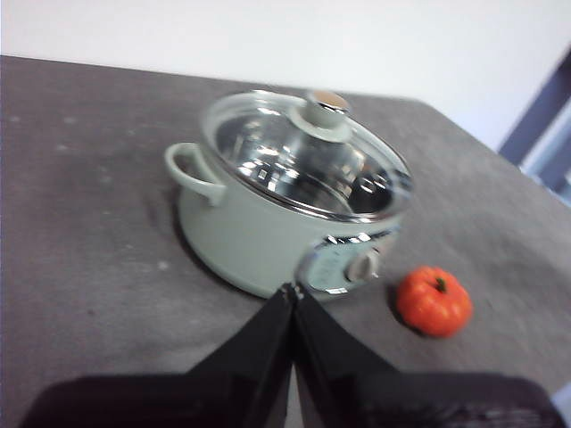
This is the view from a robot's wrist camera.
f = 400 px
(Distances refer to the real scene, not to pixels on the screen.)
point-to-point distance the spot at (61, 36)–the spot at (48, 263): 49.2 cm.
the spot at (48, 263) camera range: 38.7 cm.
the spot at (77, 209) camera depth: 45.2 cm.
